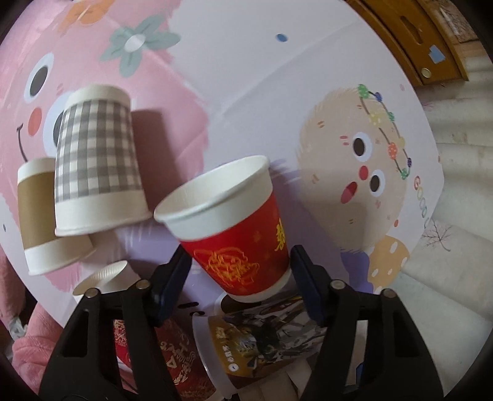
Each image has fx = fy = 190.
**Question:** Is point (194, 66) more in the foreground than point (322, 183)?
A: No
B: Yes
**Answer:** B: Yes

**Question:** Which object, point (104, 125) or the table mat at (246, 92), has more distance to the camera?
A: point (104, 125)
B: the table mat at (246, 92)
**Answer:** B: the table mat at (246, 92)

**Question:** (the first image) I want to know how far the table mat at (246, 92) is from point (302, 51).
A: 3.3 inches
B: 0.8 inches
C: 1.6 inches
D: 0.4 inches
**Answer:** A: 3.3 inches

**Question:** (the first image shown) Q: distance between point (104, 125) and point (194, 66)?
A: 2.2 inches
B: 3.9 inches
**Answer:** B: 3.9 inches

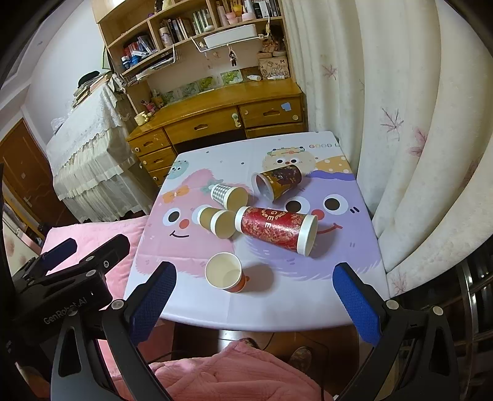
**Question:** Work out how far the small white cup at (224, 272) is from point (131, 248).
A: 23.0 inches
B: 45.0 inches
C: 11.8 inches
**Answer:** A: 23.0 inches

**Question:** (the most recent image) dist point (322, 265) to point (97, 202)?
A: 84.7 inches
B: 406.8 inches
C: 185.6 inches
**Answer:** A: 84.7 inches

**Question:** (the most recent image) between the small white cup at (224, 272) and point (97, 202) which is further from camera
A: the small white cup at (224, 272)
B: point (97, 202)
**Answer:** B: point (97, 202)

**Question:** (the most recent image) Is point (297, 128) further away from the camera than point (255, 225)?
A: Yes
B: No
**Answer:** A: Yes

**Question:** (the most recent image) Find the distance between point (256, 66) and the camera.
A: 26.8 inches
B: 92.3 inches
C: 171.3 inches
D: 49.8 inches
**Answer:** D: 49.8 inches

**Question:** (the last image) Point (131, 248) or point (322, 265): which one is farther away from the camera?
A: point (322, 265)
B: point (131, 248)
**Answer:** B: point (131, 248)

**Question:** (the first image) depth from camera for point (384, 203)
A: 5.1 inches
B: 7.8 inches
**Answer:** B: 7.8 inches

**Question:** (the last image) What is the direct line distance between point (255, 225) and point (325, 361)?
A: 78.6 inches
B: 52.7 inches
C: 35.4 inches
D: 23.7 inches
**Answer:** C: 35.4 inches

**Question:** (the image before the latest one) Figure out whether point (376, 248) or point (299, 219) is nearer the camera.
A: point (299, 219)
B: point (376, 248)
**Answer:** A: point (299, 219)

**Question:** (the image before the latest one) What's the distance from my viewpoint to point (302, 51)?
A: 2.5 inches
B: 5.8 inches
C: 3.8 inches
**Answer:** B: 5.8 inches

